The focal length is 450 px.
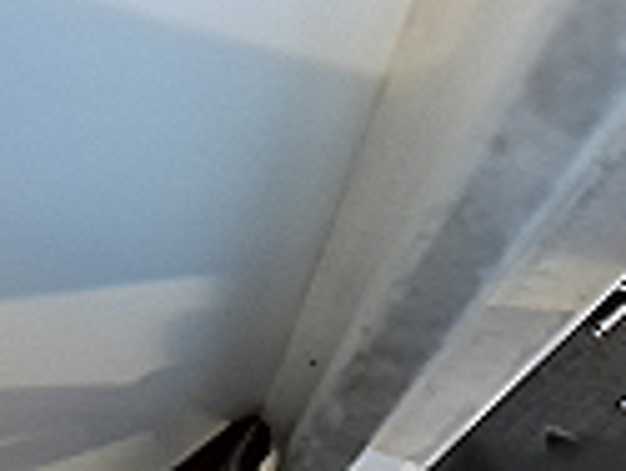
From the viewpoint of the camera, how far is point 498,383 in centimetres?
15.6

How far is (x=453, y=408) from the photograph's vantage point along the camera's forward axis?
168 millimetres

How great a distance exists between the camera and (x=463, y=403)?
0.17 m

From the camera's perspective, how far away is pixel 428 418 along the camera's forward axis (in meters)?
0.17
